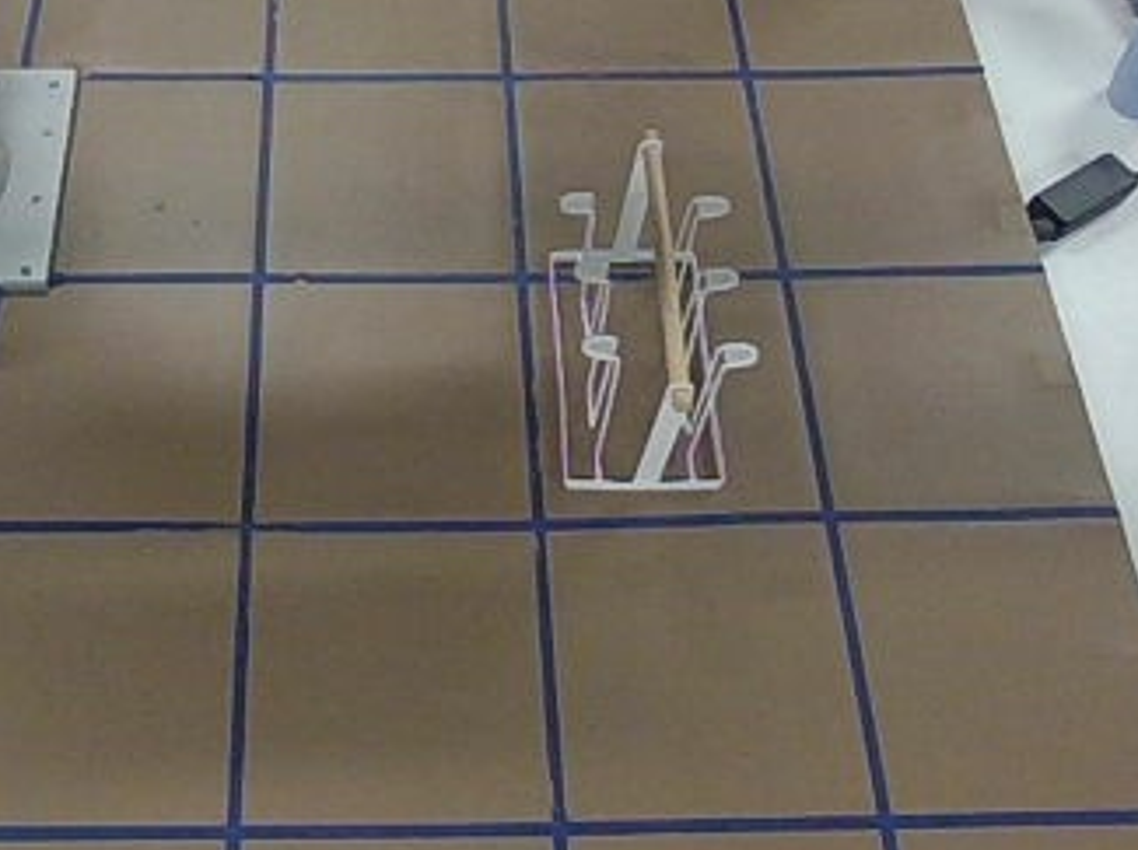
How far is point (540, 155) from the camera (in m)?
1.254
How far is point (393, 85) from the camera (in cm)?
129.9
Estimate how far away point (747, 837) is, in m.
0.941
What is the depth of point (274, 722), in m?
0.985
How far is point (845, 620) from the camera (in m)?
1.021
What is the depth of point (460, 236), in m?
1.209
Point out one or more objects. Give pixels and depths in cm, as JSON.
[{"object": "black power adapter", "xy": [1055, 211], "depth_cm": 128.4}]
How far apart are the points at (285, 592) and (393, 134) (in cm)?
47.3
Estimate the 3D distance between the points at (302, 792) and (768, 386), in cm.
52.1
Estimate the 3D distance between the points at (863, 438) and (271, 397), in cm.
50.6
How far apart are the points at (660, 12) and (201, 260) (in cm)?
55.0
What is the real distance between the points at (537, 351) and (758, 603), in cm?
28.2
